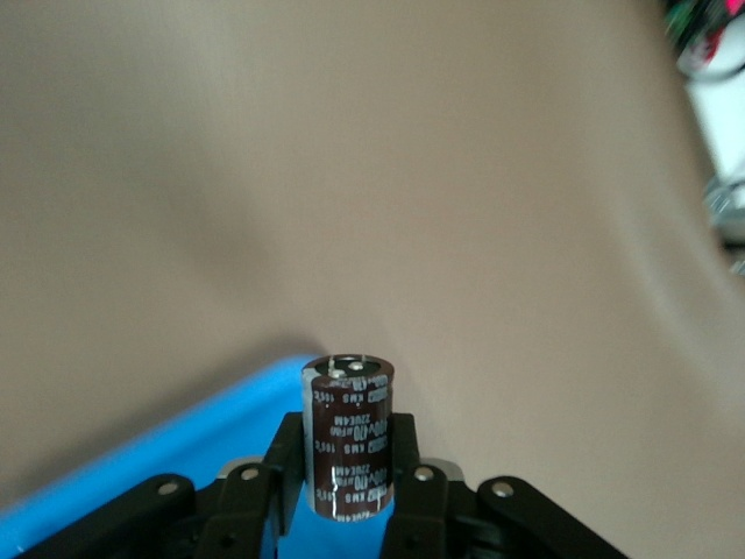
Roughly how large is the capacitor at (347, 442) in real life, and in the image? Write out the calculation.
Actual size ≈ 5.2 cm
Opposite edges: (347, 355), (347, 521)
Size in the image = 521 − 355 = 166 px
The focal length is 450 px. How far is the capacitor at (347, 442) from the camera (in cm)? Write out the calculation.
Distance = focal length × actual size / size in the image = 450 × 5.2 / 166 = 14.1 cm
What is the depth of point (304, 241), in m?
0.315
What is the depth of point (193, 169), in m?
0.297
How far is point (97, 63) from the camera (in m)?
0.281
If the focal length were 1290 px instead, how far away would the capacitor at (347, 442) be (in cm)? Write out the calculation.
Distance = focal length × actual size / size in the image = 1290 × 5.2 / 166 = 40.4 cm
